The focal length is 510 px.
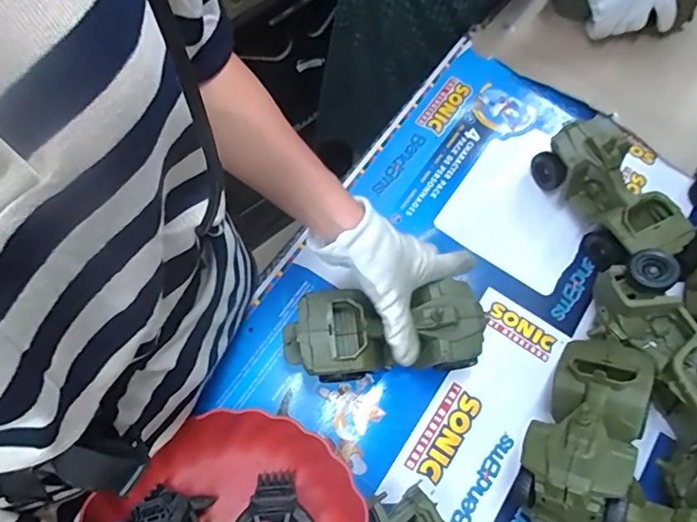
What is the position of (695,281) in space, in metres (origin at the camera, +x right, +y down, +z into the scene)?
(0.369, 0.022, 0.534)

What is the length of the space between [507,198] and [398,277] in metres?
0.271

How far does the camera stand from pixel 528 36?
2.345ft

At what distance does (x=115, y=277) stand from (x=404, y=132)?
0.455 meters

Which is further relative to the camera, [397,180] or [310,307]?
[397,180]

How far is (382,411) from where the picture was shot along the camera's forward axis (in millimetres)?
502

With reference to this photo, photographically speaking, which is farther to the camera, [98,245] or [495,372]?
[495,372]

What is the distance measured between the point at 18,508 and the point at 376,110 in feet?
2.609

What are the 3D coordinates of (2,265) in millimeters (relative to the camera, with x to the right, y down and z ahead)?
(-127, 2, 190)

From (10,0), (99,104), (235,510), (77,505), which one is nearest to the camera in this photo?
(10,0)

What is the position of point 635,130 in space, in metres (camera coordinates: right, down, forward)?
(0.371, -0.168, 0.661)

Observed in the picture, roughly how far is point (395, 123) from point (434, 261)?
0.239m

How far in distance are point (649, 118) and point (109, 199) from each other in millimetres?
687

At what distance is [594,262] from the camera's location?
573 millimetres

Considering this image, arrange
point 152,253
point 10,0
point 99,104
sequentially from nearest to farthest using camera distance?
1. point 10,0
2. point 99,104
3. point 152,253

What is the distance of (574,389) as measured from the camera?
0.451 m

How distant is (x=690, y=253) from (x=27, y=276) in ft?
1.969

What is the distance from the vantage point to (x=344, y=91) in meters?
0.987

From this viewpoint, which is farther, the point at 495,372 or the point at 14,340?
the point at 495,372

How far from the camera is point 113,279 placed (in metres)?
0.252

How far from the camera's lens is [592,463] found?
14.53 inches

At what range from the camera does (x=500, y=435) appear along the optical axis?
49.7cm

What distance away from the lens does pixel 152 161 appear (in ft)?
0.779
